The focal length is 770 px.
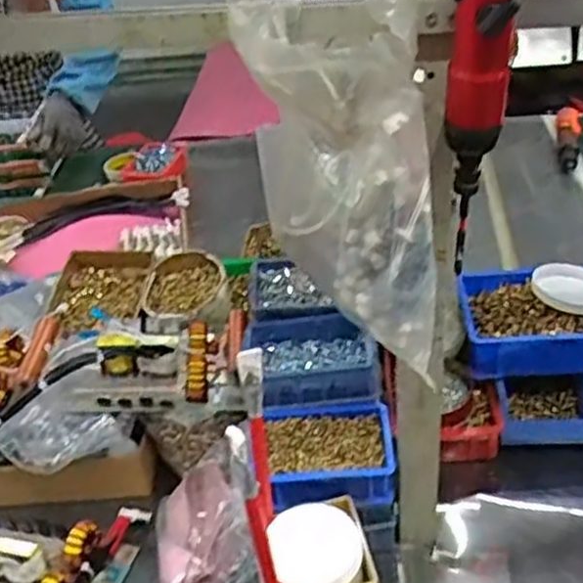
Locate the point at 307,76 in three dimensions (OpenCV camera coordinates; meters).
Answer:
(0.010, -0.134, 0.477)

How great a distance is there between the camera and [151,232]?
1421mm

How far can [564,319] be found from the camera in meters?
0.936

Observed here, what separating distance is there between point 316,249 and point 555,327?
1.598ft

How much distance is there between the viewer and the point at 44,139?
5.153 ft

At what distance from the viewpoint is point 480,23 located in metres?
0.465

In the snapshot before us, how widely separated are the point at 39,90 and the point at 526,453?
51.30 inches

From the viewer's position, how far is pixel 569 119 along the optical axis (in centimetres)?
166.1

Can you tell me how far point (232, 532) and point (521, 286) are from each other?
482 mm

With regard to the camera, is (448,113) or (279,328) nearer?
(448,113)

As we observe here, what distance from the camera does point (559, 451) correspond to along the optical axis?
37.28 inches

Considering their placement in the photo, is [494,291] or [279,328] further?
[494,291]

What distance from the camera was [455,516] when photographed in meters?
0.896

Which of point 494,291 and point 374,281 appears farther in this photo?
point 494,291

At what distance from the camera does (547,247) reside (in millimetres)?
1507

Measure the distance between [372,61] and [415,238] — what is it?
0.373ft

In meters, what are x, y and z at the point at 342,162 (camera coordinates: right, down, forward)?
(0.034, -0.085, 0.506)

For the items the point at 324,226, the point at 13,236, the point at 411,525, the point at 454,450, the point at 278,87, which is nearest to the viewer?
the point at 278,87

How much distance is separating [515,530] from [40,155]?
1.216 meters

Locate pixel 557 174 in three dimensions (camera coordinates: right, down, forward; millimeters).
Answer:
(543, -239, 1556)

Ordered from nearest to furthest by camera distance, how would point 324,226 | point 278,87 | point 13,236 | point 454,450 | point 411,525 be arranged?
point 278,87 → point 324,226 → point 411,525 → point 454,450 → point 13,236

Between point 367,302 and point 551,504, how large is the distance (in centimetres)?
56.4

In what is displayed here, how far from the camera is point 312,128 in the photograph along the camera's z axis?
0.508 metres
